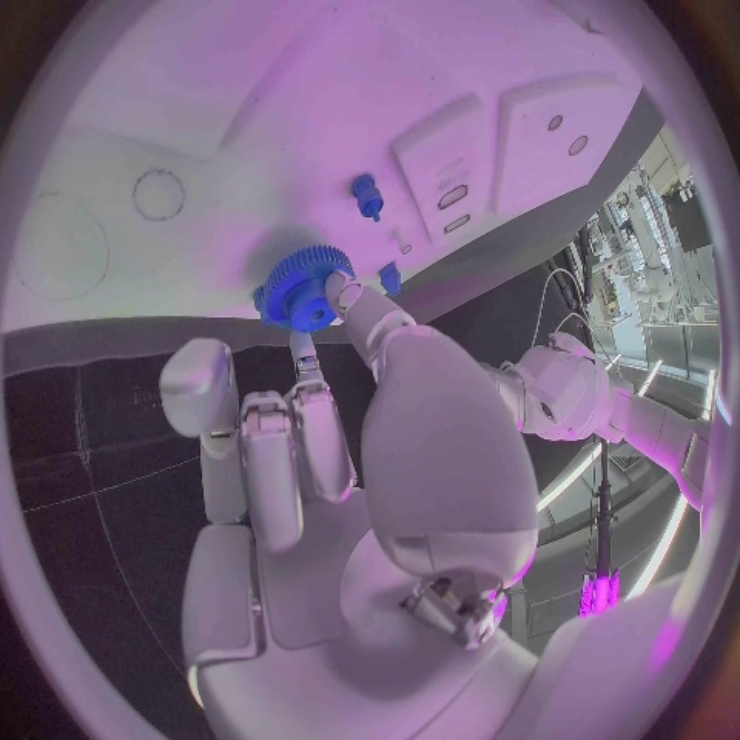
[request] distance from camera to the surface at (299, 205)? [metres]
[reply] 0.096m
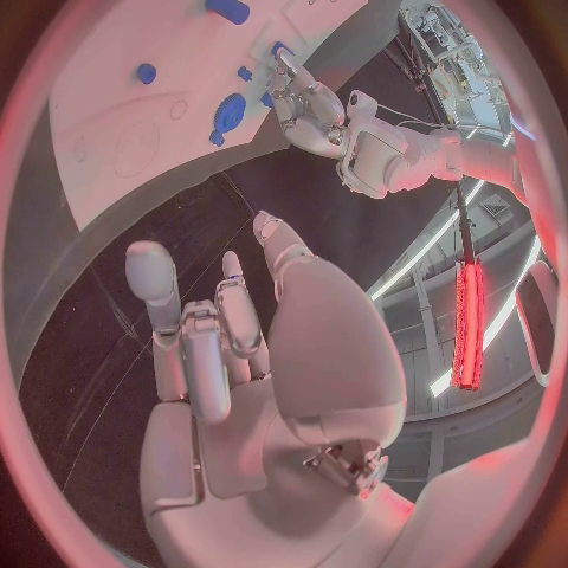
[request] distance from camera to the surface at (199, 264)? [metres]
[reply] 0.748m
